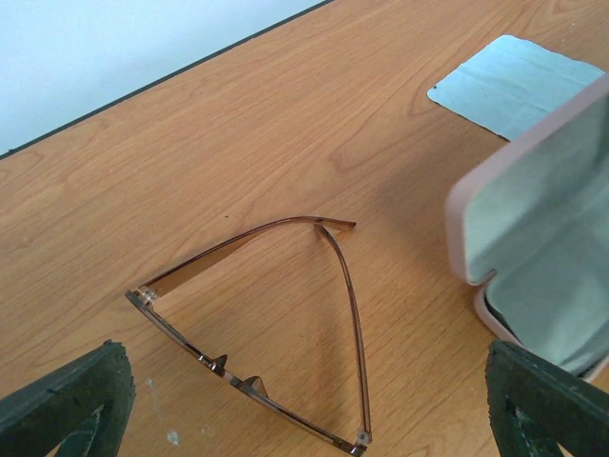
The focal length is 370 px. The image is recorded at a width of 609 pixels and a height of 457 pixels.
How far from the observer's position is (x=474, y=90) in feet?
1.12

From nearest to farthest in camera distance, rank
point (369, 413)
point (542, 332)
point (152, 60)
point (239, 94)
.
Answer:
point (369, 413) < point (542, 332) < point (239, 94) < point (152, 60)

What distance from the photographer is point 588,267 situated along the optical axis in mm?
234

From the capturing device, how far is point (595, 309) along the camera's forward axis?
221mm

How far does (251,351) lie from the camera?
0.728 ft

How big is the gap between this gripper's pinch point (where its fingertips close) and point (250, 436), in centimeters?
13.1

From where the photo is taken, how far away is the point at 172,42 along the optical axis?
0.40m

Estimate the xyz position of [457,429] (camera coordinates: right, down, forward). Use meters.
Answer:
(0.082, 0.105, 0.194)

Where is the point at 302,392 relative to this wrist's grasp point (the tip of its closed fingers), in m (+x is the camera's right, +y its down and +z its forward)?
(-0.001, 0.057, 0.113)

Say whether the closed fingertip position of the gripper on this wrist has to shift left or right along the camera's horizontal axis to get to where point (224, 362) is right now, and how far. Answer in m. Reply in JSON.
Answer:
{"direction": "left", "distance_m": 0.042}

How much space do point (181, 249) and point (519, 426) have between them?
0.23 m

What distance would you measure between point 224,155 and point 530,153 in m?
0.22

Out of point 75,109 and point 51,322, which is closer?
point 51,322

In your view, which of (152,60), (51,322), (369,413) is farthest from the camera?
(152,60)

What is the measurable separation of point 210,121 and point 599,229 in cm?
31.1

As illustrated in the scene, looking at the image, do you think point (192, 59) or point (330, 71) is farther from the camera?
point (192, 59)

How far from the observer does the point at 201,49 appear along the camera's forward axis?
0.43 meters

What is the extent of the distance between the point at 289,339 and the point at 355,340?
0.04 metres

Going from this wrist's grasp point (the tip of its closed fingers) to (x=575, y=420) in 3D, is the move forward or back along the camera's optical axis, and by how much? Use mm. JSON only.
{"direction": "back", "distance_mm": 32}

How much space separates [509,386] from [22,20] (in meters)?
0.41

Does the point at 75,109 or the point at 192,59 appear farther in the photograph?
the point at 192,59

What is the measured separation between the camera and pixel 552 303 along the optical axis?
8.82 inches

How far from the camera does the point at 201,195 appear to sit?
0.29 metres

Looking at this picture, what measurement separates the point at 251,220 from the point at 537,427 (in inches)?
8.66

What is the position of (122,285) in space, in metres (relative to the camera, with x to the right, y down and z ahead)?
(-0.121, 0.038, 0.251)

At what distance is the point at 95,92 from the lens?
1.246 ft

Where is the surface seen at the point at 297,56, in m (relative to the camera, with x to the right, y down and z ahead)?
(-0.004, -0.179, 0.384)
